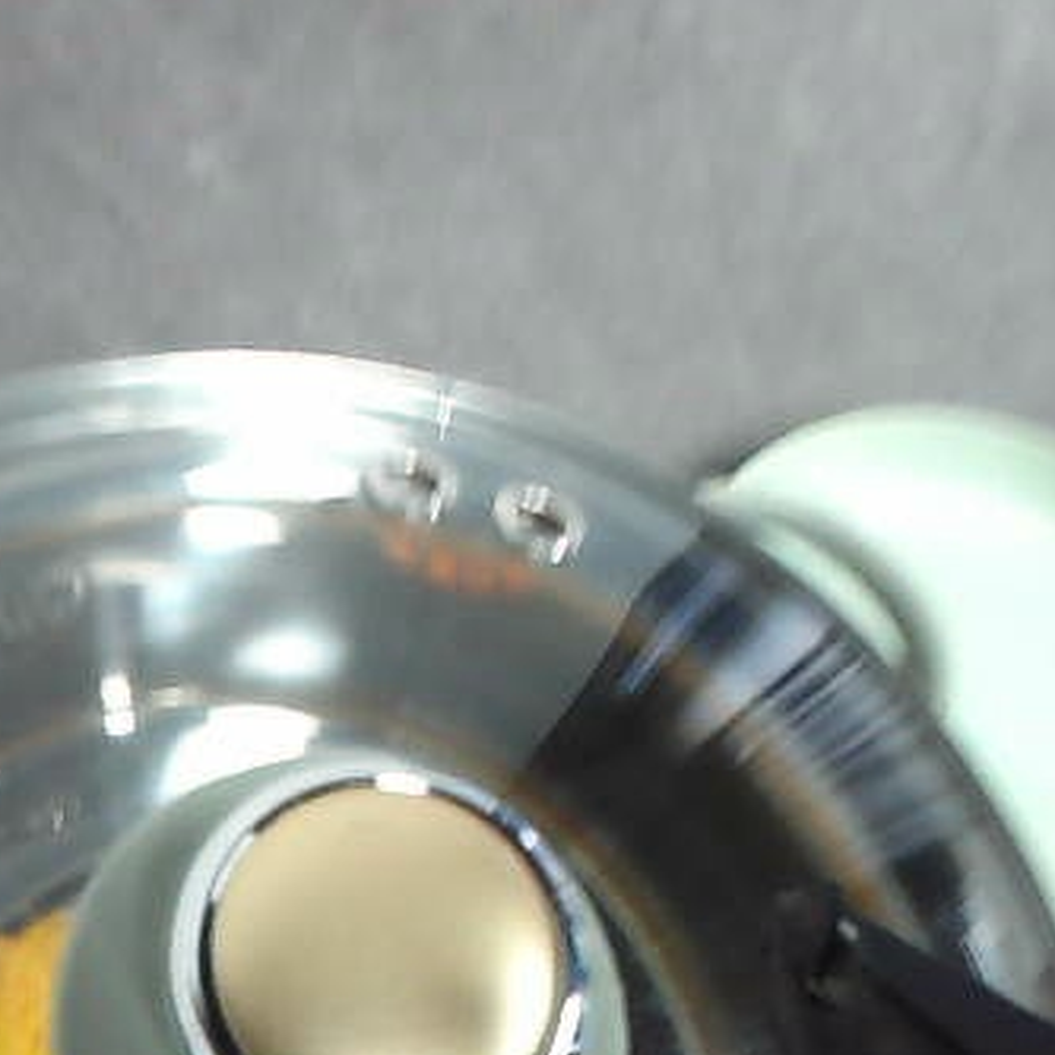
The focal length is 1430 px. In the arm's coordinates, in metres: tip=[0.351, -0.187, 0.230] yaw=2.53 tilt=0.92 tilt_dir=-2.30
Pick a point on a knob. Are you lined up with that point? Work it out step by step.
Knob: at (388, 977)
Spot straight below the gripper: (342, 1017)
Offset right in the image ≈ 0.005 m
Offset up in the image ≈ 0.005 m
Image right, in the arm's axes = (cos(yaw), sin(yaw)) = (cos(2.53), sin(2.53)) = (-0.819, 0.574)
Image up, in the arm's axes = (-sin(yaw), cos(yaw)) = (-0.574, -0.819)
Move = offset right × image right + offset up × image up = 0.005 × (-0.819, 0.574) + 0.005 × (-0.574, -0.819) = (-0.007, -0.001) m
Target = tip + move = (0.351, -0.187) + (-0.007, -0.001) = (0.344, -0.188) m
Length of the move = √((-0.007)² + (-0.001)²) = 0.007 m
Lined up (within 0.02 m)? 0.007 < 0.02, so yes
